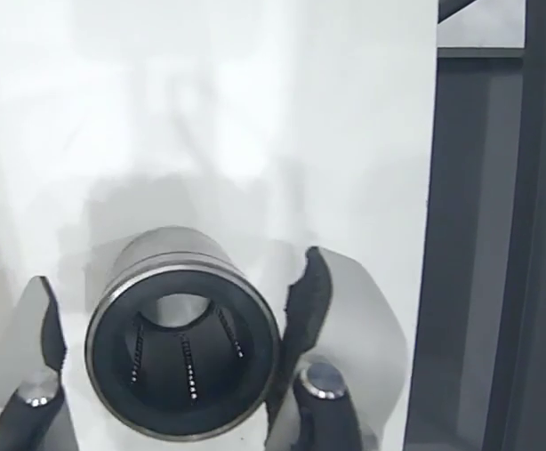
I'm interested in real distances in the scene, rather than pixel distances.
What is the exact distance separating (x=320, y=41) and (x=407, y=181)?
64 mm

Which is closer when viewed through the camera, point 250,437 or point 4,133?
point 4,133

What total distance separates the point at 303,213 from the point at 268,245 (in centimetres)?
1.9

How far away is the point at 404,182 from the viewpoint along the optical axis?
0.615 feet

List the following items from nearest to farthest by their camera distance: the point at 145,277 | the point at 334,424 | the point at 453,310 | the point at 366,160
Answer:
the point at 334,424 → the point at 145,277 → the point at 366,160 → the point at 453,310

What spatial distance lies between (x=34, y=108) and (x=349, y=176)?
4.92 inches

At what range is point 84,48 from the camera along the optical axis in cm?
15.3

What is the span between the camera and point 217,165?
0.556ft

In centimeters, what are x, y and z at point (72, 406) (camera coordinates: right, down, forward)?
(-8.8, 8.0, 16.6)

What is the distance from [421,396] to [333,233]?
75.9 cm

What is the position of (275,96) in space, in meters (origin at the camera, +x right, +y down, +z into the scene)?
(-0.001, -0.048, 0.171)

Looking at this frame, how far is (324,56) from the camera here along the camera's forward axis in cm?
17.4

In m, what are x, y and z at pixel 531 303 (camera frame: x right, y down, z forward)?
(0.243, 0.076, 0.455)

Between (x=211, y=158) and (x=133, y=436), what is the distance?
0.413 feet

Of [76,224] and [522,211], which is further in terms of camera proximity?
[522,211]

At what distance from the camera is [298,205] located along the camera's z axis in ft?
0.586

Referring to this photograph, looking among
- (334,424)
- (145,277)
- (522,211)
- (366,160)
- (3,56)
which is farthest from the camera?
(522,211)

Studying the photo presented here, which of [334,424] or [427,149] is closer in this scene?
[334,424]

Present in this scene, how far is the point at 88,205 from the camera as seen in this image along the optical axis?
159 millimetres

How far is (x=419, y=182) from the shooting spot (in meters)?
0.189

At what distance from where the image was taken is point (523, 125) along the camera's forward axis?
452mm

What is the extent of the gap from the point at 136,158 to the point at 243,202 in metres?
0.045

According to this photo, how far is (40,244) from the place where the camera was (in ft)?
0.511
